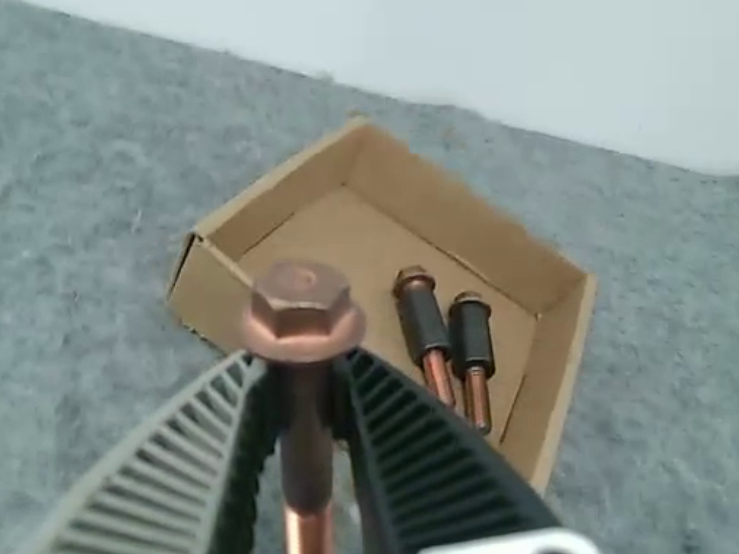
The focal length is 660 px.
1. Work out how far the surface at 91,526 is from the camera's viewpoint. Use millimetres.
82
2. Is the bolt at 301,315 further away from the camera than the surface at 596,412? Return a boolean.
false
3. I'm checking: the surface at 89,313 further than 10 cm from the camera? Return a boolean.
true
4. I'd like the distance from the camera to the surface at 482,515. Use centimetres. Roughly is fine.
8
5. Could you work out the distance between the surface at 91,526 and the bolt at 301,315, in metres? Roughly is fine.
0.05
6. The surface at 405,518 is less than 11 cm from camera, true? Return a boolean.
true
